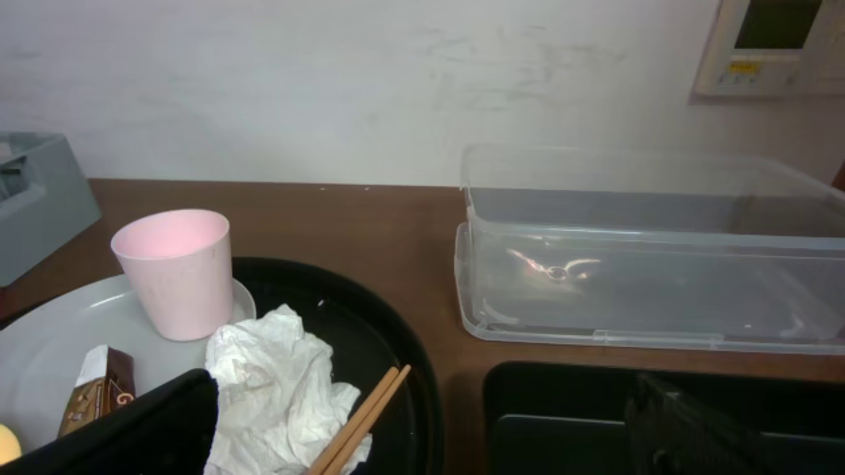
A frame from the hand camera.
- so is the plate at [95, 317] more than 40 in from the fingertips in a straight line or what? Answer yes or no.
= No.
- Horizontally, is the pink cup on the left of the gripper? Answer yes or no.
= Yes.
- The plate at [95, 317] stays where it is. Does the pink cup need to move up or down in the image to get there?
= down
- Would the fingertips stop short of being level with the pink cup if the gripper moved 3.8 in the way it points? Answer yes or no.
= Yes.
